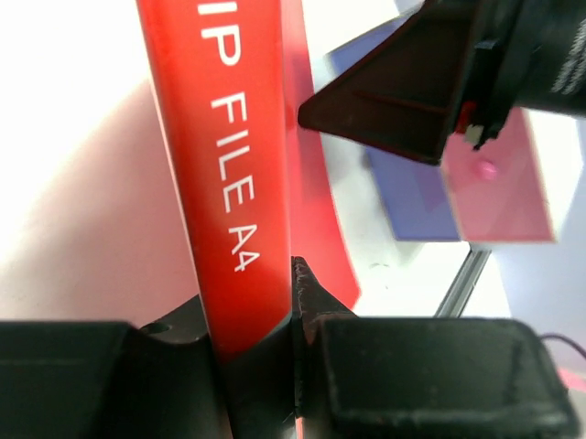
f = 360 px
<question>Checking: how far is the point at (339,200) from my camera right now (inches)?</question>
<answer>14.6 inches.</answer>
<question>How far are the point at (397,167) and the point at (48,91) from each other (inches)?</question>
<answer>12.3 inches.</answer>
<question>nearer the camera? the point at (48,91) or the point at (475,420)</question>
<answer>The point at (475,420).</answer>
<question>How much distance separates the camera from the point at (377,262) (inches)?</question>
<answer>16.2 inches.</answer>
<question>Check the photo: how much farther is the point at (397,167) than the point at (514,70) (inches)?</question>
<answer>9.0 inches.</answer>
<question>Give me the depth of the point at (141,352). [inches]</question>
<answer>1.6 inches.</answer>
